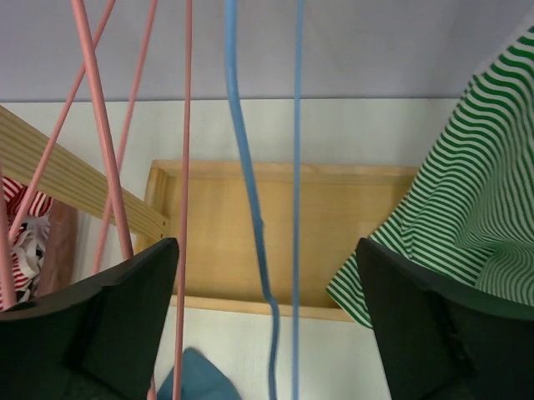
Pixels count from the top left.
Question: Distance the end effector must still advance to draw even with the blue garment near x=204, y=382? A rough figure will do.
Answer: 0.03 metres more.

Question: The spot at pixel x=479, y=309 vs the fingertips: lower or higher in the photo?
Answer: The spot at pixel x=479, y=309 is lower in the photo.

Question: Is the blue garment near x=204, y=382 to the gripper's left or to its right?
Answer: Left for the blue garment near x=204, y=382.

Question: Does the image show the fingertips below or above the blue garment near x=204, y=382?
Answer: The fingertips appear above the blue garment near x=204, y=382 in the image.

